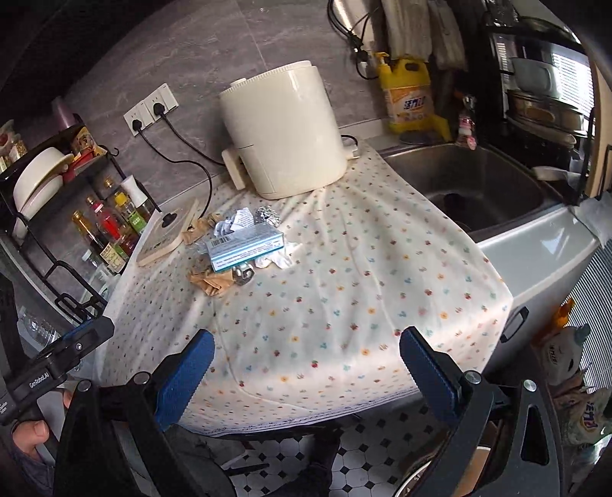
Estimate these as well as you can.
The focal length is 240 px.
| the surface at (500,176) observed depth (meters) | 0.375 |
| the surface at (396,143) / the surface at (246,355) distance (meters) | 0.567 |
| straight-line distance the surface at (500,176) to the surface at (438,176) (meters) | 0.173 |
| depth reading for the surface at (217,225) (meters) | 0.386 |
| closer one (the surface at (333,182), the surface at (246,355)) | surface at (246,355) |
